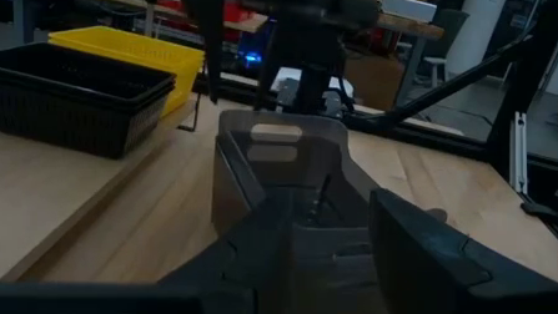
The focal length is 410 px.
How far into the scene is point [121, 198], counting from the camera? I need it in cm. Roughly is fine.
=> 40
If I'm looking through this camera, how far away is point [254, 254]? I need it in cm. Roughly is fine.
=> 7
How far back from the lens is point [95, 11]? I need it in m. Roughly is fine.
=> 3.04
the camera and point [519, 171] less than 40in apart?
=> Yes
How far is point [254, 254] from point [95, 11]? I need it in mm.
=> 3455
